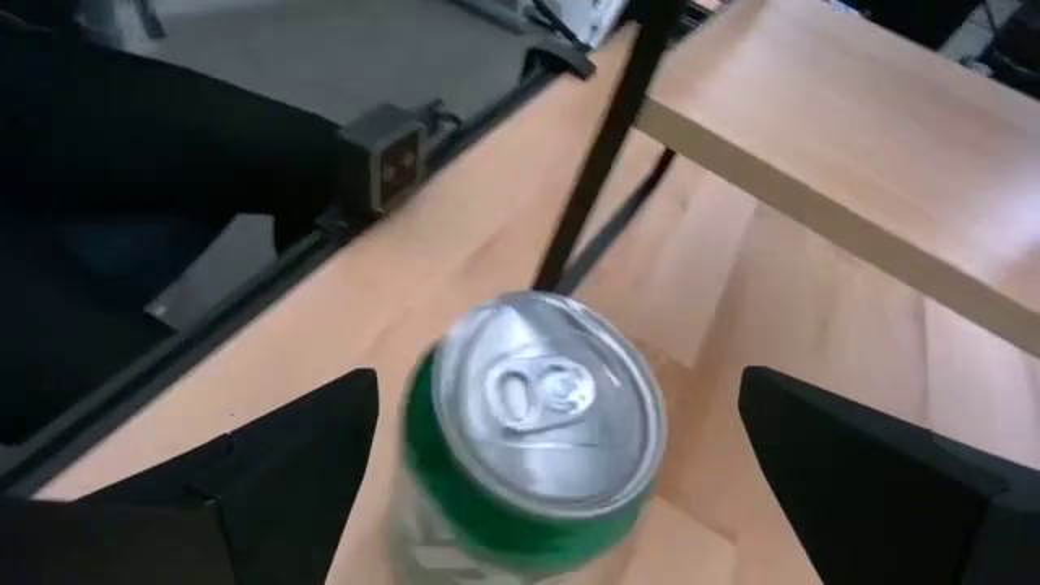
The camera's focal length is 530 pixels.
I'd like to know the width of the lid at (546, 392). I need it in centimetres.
5.6 centimetres.
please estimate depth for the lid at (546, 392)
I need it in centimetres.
11.9 centimetres.
